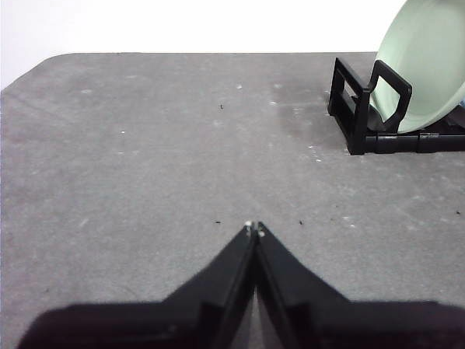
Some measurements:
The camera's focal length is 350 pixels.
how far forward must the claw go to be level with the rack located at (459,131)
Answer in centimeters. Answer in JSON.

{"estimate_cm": 28.3}

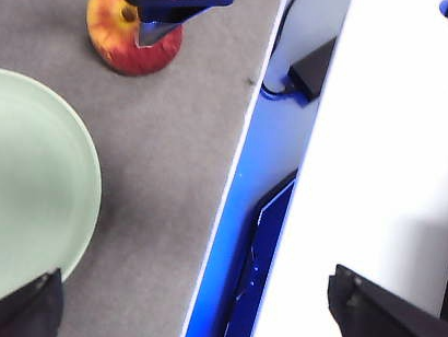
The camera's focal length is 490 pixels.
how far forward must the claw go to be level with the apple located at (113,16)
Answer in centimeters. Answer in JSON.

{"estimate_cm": 25.6}

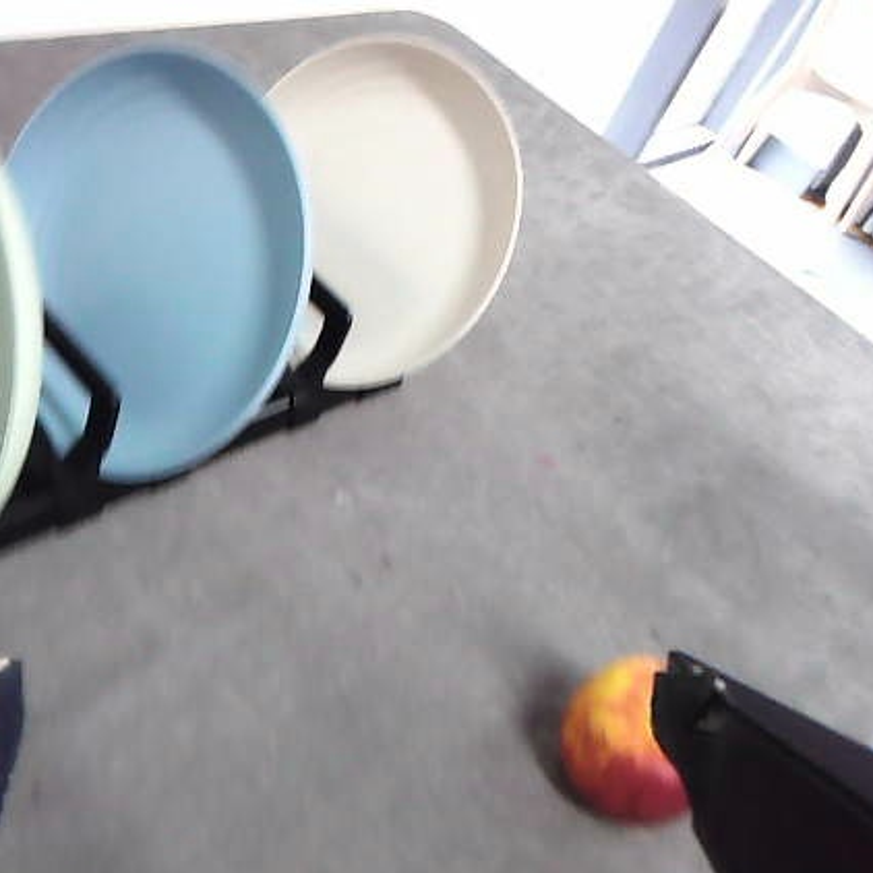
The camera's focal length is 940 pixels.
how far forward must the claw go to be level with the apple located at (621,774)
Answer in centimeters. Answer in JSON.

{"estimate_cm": 23.5}

